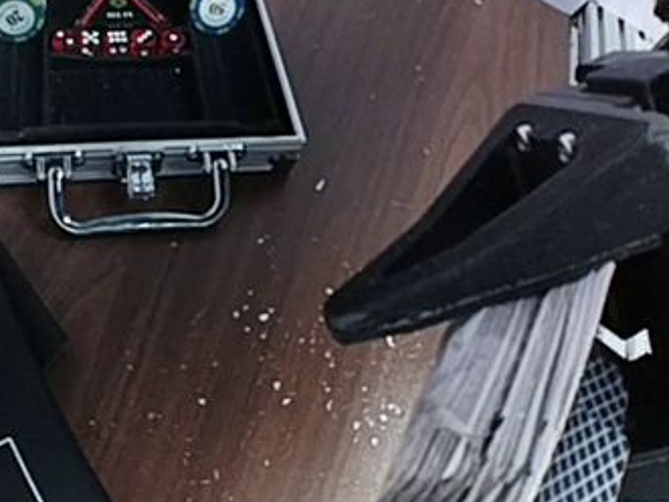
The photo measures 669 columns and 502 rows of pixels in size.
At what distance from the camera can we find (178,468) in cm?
31.6

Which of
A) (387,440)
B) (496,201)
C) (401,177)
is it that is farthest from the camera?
(401,177)

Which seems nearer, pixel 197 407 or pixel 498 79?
pixel 197 407

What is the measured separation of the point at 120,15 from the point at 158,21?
0.091ft

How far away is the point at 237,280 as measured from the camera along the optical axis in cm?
38.0

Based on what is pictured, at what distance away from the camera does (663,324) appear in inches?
5.95

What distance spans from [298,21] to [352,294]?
1.377 ft

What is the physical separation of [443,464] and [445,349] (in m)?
0.031

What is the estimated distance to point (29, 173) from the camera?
353 millimetres

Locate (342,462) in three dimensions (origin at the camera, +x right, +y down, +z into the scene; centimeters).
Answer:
(0.5, 11.1, 34.6)

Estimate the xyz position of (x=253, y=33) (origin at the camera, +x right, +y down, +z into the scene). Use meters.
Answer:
(-0.055, -0.150, 0.451)

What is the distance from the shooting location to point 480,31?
591mm

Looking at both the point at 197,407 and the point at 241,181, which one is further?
the point at 241,181

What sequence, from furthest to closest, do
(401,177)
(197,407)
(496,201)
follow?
(401,177), (197,407), (496,201)

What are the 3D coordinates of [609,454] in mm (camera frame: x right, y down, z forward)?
(60, 44, 135)

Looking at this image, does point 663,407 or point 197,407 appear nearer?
point 663,407

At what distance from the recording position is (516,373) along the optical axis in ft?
0.358

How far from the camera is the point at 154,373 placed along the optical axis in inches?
13.26

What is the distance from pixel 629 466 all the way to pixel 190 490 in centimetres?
23.1

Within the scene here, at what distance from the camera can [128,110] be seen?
1.342 feet

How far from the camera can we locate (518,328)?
4.67 inches

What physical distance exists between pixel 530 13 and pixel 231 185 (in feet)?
1.317

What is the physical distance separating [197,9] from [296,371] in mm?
261
